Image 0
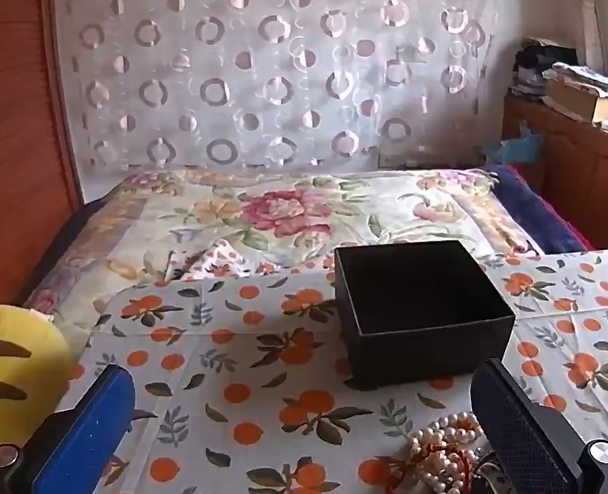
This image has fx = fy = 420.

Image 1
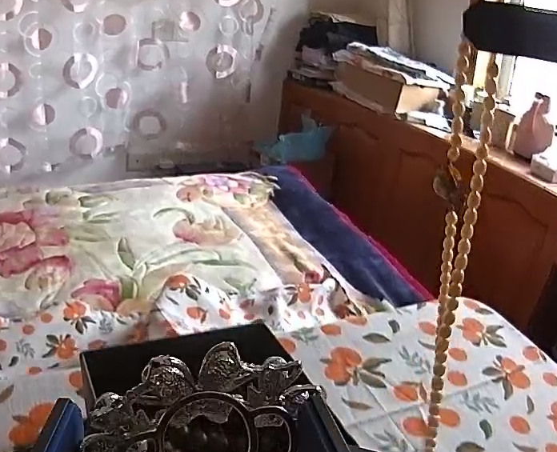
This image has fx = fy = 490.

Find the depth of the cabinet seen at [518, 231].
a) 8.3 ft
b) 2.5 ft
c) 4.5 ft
c
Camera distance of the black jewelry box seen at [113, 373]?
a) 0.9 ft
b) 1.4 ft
a
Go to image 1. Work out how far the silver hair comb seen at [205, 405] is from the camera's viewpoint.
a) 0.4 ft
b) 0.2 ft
a
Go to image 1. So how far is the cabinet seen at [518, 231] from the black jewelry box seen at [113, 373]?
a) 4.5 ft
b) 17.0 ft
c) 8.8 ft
a
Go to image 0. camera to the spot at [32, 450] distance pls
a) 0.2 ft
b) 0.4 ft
a
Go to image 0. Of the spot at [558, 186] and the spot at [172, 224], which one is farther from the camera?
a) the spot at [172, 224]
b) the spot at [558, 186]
b
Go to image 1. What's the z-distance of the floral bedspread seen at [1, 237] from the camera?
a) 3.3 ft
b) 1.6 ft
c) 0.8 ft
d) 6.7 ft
a
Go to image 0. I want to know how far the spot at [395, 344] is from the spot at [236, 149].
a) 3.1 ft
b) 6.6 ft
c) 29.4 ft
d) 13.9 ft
b
